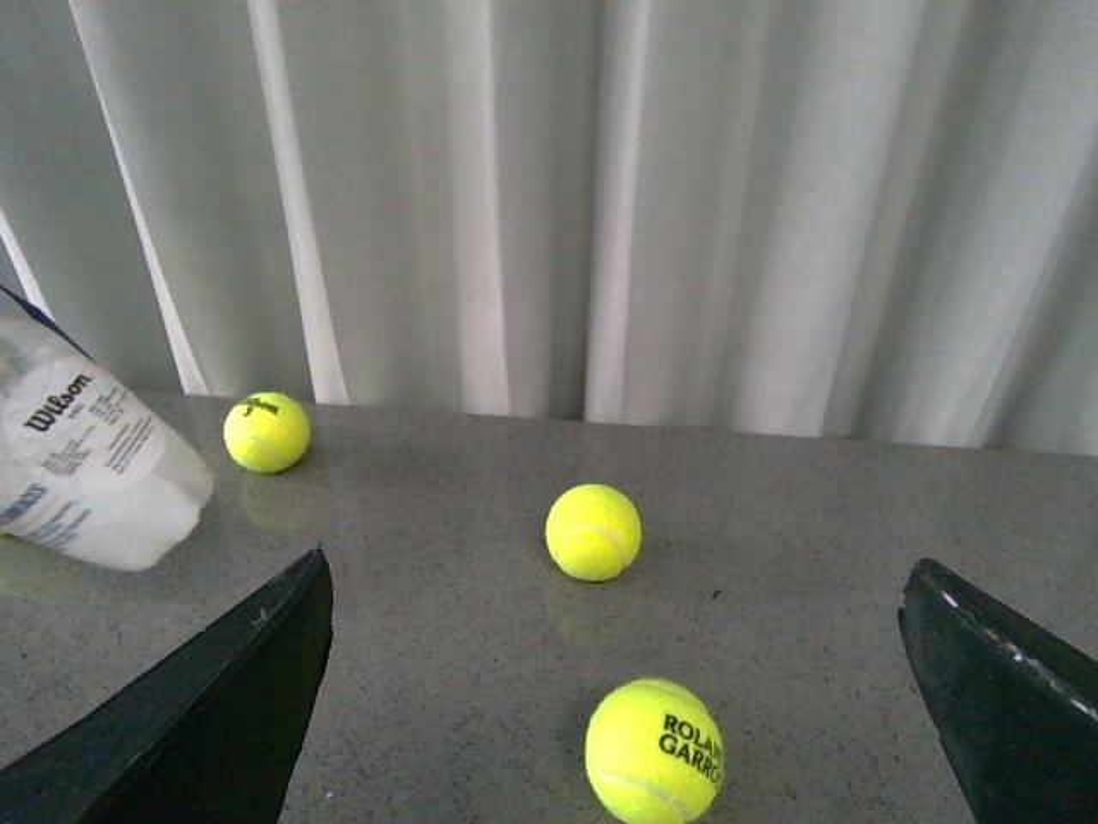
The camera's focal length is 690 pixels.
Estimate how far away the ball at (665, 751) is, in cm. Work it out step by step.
Real size ≈ 6.6 cm
Edge pixels: (585, 751), (723, 751)
Size in pixels = 723 - 585 = 138 px
Depth = focal length · real size / size in pixels = 690 · 6.6 / 138 = 33.0 cm
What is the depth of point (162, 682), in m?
0.070
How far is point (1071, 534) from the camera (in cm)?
55.3
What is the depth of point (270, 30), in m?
0.517
